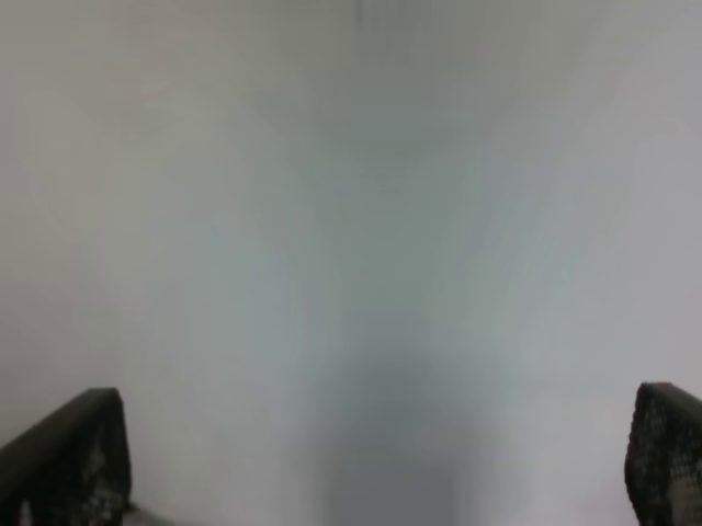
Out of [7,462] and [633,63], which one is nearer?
[7,462]

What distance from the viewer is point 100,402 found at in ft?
0.38

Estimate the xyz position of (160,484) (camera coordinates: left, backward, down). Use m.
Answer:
(0.101, -0.353, 0.116)

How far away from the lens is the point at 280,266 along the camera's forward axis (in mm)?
330

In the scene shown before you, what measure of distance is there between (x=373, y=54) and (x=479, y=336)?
0.478ft

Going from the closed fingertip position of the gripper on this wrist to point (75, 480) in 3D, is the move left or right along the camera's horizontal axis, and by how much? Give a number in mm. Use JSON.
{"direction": "left", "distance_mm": 47}

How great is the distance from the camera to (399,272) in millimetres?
328

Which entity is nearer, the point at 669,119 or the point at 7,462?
the point at 7,462

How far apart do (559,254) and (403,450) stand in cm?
12.7

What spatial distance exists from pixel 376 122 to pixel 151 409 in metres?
0.18

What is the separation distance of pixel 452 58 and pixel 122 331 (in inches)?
8.22

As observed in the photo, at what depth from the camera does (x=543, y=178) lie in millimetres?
318

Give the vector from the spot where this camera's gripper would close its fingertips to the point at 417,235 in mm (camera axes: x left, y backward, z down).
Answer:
(-29, -205, -44)

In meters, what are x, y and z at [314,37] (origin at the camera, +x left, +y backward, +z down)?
(0.018, -0.310, -0.105)

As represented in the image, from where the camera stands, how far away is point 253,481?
13.81 inches

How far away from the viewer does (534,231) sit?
32.3cm

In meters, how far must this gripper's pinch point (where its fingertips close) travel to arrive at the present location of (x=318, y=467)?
0.24

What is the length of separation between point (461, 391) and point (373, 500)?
0.244 feet

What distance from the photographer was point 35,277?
1.099 ft

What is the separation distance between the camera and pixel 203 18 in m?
0.31

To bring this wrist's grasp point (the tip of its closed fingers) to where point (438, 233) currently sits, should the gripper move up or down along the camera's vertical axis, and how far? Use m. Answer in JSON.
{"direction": "up", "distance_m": 0.044}

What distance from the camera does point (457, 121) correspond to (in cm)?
31.5

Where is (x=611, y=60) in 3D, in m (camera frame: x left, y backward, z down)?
(-0.118, -0.308, -0.093)

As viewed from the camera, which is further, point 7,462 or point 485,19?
point 485,19

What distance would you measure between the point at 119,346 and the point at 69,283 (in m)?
0.04
